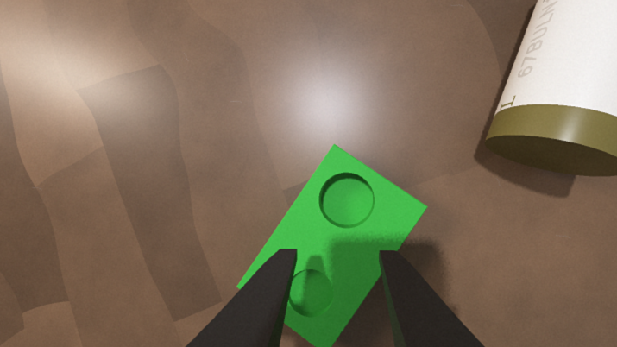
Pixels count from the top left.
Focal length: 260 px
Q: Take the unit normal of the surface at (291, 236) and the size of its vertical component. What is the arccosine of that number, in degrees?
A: Around 0 degrees.
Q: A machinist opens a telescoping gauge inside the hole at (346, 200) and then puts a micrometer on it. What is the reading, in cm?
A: Around 3.2 cm.
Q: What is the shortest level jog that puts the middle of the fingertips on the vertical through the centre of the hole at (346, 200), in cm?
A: Around 1.9 cm.
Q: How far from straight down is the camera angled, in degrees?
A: Around 10 degrees.
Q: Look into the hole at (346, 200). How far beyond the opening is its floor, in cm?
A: Around 1.2 cm.
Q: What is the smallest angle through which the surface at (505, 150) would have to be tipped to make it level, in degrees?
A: Around 90 degrees.
